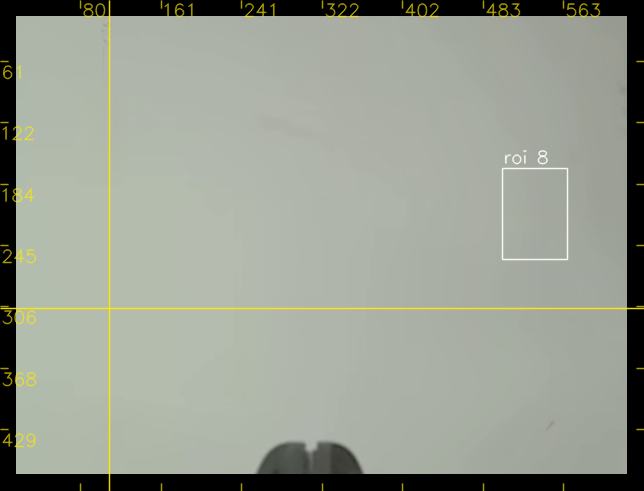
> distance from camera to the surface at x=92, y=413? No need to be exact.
Somewhere near 67 cm.
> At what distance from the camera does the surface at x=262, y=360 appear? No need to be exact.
67 cm, roughly.
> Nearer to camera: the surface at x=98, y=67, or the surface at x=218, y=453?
The surface at x=98, y=67, it seems.
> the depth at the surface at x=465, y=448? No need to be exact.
Depth: 71 cm.
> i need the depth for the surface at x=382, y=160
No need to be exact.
Estimated at 63 cm.
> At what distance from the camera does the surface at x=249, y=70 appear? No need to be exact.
Somewhere near 60 cm.
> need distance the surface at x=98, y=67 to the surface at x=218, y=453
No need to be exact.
I get 34 cm.
